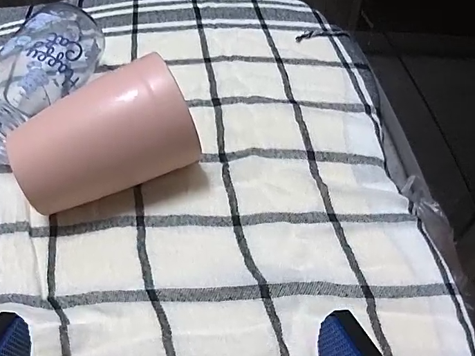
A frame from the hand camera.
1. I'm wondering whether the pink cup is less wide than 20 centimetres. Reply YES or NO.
YES
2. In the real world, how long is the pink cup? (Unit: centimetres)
approx. 10.6 centimetres
